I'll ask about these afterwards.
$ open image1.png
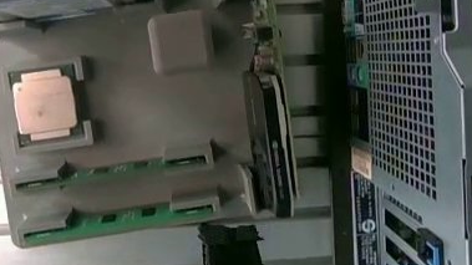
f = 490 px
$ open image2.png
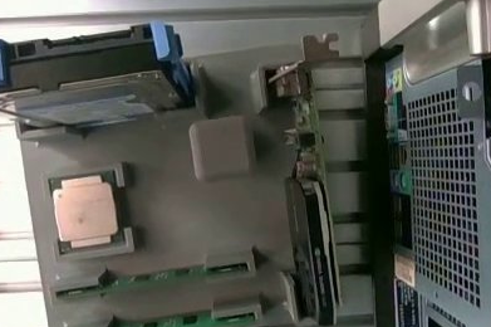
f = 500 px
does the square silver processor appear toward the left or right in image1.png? left
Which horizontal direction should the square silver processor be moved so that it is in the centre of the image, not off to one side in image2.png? right
